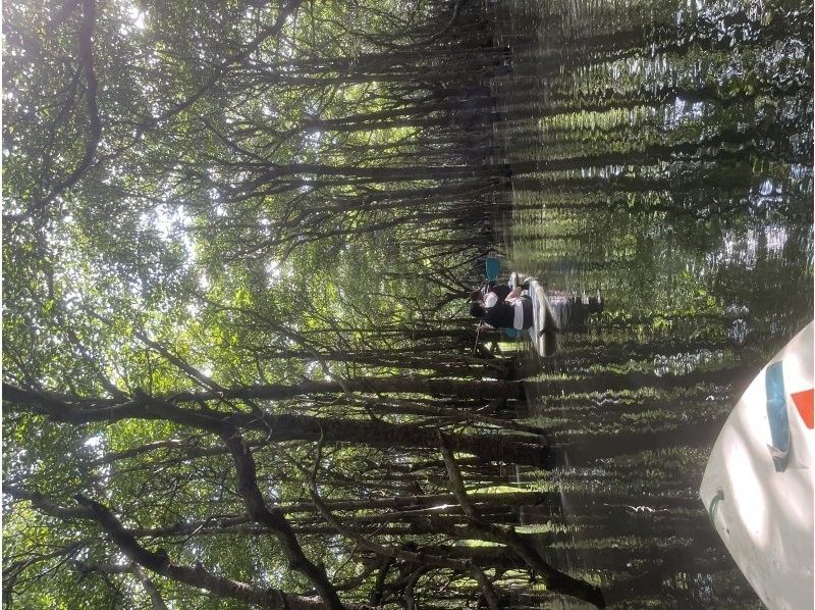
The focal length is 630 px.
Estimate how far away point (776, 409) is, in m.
2.02
